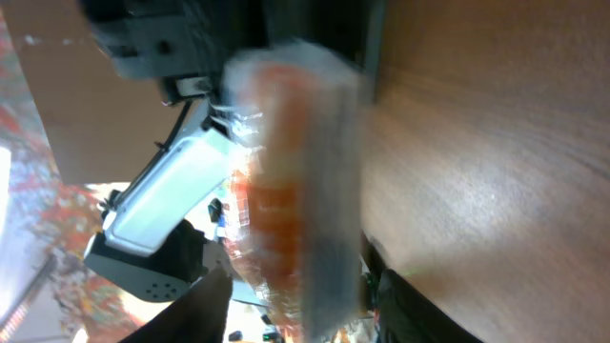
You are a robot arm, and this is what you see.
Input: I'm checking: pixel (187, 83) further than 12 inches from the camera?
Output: No
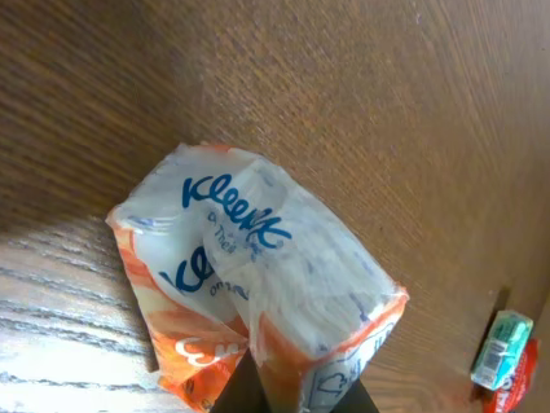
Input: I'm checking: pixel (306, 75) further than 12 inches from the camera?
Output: No
